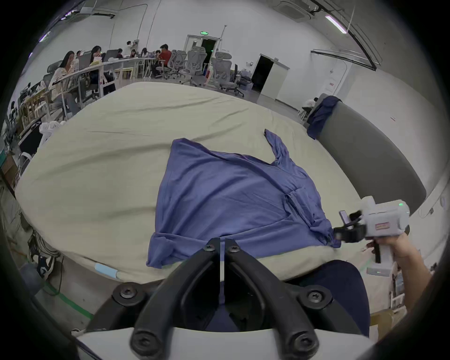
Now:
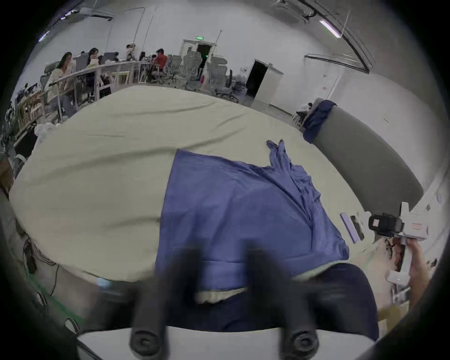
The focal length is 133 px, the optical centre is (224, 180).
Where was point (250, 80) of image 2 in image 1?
[256, 74]
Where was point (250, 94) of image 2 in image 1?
[256, 89]
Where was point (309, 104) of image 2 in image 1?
[315, 99]
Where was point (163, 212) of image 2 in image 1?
[158, 203]
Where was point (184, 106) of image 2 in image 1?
[186, 102]
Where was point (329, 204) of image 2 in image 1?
[328, 202]
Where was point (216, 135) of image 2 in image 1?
[216, 130]
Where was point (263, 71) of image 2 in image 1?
[268, 66]
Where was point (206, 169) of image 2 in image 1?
[203, 163]
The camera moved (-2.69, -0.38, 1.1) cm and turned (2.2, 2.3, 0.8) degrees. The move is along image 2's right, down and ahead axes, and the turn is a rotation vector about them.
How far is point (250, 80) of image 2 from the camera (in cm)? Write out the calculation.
Match in image 1: (256, 74)
Lens distortion: too large to triangulate
Depth by eye ≈ 566.1 cm
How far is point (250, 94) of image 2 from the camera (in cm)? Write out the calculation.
Match in image 1: (256, 89)
Lens distortion: too large to triangulate
Depth by eye ≈ 629.5 cm
